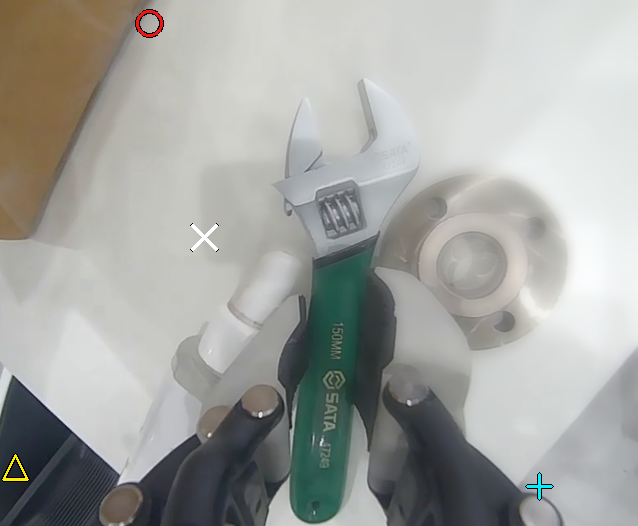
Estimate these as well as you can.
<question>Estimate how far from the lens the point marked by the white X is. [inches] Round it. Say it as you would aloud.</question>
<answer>seven inches</answer>
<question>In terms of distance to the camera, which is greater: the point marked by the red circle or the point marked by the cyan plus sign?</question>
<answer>the point marked by the cyan plus sign</answer>
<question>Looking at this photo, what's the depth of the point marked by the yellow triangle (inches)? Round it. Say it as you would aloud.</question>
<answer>twenty-five inches</answer>
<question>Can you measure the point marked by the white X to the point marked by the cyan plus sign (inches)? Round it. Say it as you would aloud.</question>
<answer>thirty-two inches</answer>
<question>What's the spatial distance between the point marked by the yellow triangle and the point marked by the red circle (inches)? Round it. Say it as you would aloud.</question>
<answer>thirty-one inches</answer>
